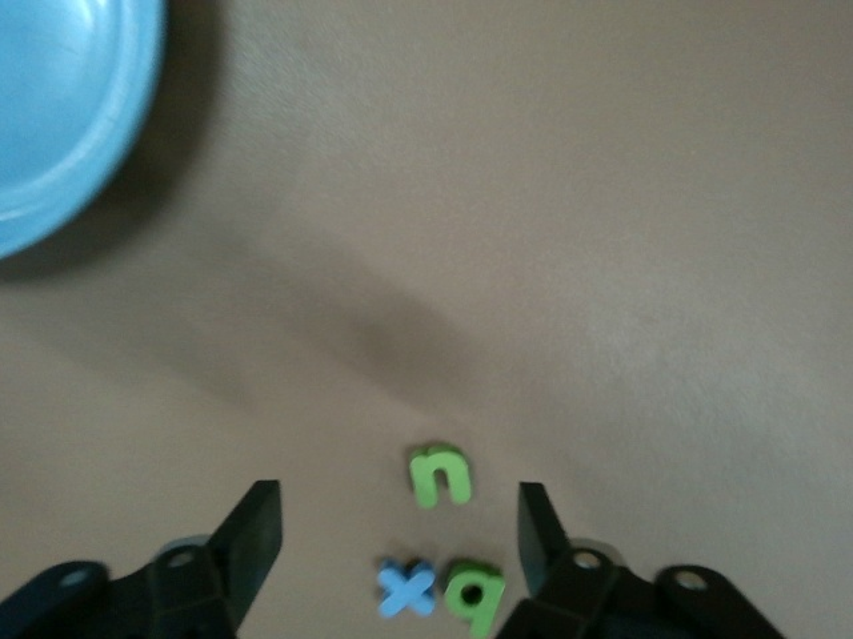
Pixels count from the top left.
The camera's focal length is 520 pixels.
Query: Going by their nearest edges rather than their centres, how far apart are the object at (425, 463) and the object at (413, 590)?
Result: 2.9 cm
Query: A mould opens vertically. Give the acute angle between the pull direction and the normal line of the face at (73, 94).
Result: 8°
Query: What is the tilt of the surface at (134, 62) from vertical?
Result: 50°
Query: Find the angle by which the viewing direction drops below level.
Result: 79°
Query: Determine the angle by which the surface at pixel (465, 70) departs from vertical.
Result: 90°
